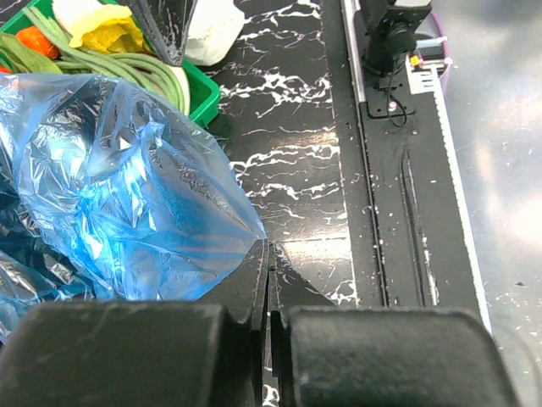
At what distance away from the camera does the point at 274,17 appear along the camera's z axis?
0.578m

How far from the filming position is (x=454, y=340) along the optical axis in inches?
1.24

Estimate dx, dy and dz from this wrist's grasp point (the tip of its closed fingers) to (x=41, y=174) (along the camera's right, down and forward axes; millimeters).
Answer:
(-147, -40, 61)

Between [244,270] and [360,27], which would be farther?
[360,27]

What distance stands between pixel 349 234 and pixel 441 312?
1.521 ft

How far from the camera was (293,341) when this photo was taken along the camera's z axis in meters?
0.033

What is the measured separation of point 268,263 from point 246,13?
0.597 m

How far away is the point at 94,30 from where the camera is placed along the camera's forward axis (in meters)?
0.471

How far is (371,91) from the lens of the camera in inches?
20.56

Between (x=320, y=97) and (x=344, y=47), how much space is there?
0.103m

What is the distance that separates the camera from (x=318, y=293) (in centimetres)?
8.9

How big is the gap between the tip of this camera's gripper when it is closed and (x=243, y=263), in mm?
36

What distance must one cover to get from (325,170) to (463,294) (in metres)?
0.259

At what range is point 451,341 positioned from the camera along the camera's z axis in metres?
0.031

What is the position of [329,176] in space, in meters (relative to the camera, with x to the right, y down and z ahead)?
(0.088, -0.046, 0.506)

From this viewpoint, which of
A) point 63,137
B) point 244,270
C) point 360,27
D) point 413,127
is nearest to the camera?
point 244,270

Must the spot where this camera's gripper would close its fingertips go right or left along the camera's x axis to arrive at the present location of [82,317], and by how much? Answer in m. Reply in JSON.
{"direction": "left", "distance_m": 0.017}

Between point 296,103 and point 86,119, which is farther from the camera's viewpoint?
point 296,103

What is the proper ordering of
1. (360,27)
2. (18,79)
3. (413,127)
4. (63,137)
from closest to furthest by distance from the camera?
(63,137) < (18,79) < (413,127) < (360,27)

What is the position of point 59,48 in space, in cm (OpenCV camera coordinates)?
(-32.1, -23.8, 49.3)

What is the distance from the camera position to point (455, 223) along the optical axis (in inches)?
18.51

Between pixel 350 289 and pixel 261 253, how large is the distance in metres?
0.374

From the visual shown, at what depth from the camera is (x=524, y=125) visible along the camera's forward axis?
498mm

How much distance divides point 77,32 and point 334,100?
1.307ft

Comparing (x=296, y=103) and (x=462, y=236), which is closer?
(x=462, y=236)

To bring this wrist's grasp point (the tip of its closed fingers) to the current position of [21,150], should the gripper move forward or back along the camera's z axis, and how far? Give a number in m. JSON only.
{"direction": "forward", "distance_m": 0.067}

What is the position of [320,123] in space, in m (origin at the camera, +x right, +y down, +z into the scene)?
(0.077, -0.133, 0.527)
